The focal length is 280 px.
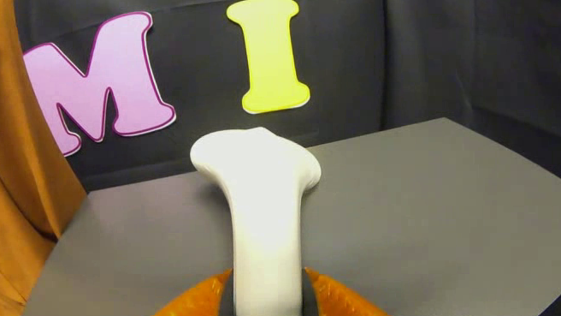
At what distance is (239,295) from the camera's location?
109 millimetres

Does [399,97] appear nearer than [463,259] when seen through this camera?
No

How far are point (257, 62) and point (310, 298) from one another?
60.9 cm

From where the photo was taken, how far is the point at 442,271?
15.3 cm

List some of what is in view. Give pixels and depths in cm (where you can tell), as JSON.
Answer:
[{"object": "steamer", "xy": [261, 211]}, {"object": "bare grey desk", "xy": [452, 211], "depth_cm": 20.0}]

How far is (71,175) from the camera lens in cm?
27.0

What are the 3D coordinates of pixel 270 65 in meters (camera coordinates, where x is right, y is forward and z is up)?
(-0.022, 0.631, 0.251)

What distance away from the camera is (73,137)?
1.834 feet

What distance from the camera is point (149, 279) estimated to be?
0.583 feet

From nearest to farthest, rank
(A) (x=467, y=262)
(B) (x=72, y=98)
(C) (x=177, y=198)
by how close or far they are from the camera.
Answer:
(A) (x=467, y=262)
(C) (x=177, y=198)
(B) (x=72, y=98)

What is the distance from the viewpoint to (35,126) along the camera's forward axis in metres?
0.202

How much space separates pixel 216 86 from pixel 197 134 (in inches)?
5.69

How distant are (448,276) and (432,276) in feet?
0.041

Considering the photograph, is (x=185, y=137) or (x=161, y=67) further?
(x=185, y=137)

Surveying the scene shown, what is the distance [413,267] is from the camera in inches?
6.34

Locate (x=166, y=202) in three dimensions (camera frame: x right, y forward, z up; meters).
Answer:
(-0.114, 0.262, -0.052)

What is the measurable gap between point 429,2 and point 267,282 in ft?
2.424

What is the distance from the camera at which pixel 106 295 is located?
0.160 meters
